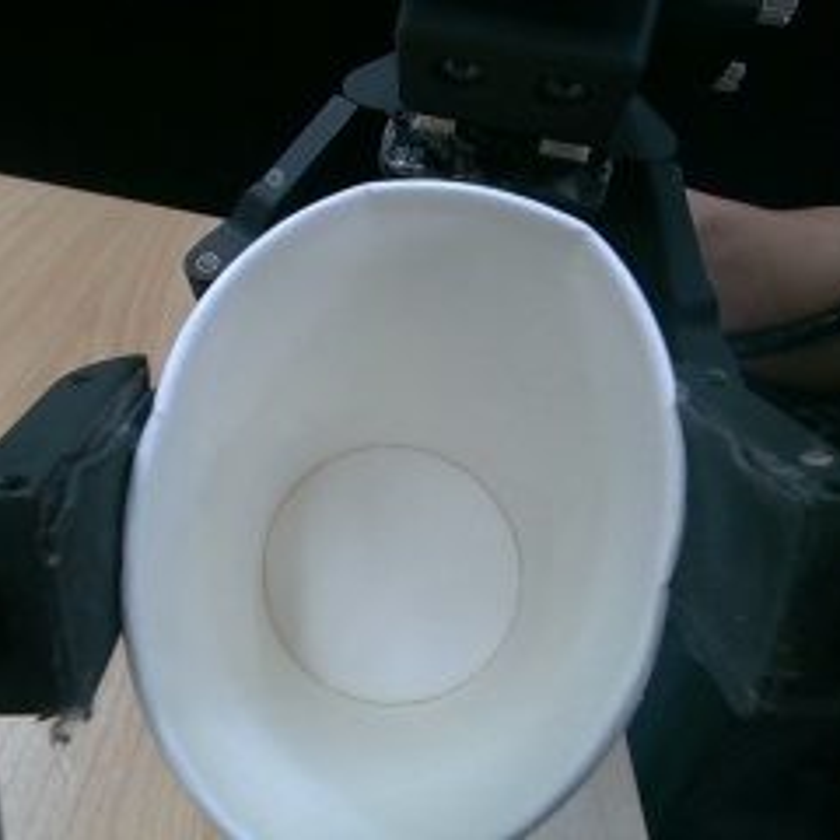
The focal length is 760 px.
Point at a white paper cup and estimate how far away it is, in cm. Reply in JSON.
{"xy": [407, 498], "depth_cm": 12.4}
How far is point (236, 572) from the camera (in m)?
0.110
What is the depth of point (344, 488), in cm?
12.5
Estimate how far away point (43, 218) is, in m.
0.451
